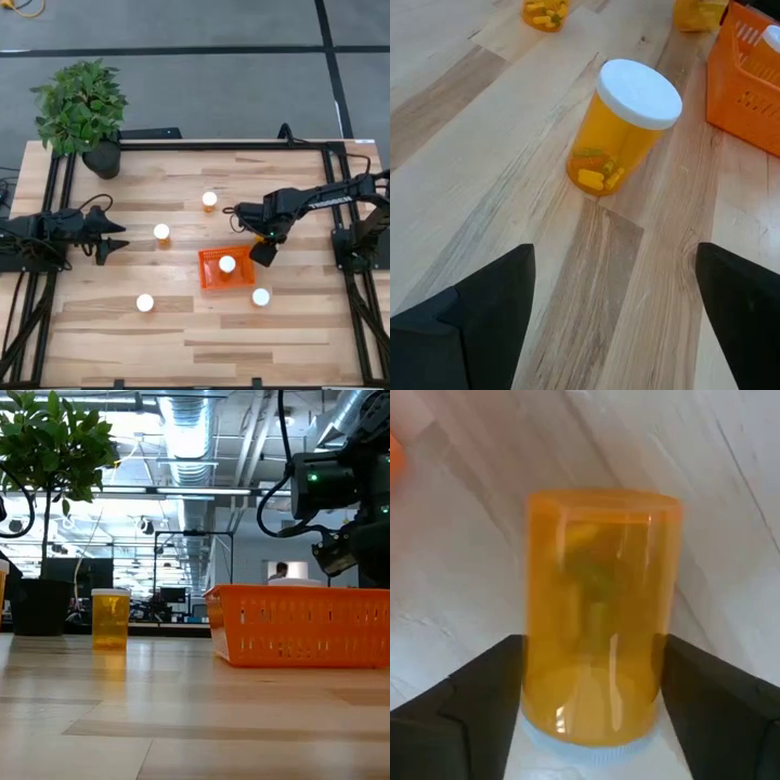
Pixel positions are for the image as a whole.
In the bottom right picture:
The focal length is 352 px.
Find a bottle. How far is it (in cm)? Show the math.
Pixel: (602, 611)
Endpoints: (527, 616), (669, 619)
Span in the image = √((669 - 527)² + (619 - 616)²) = 142 px
Real span ≈ 3.9 cm
Distance from the camera = focal length · real span / span in the image = 352 · 3.9 / 142 = 9.7 cm
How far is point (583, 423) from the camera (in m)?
0.099
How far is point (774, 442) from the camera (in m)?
0.095
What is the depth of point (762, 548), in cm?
10.7
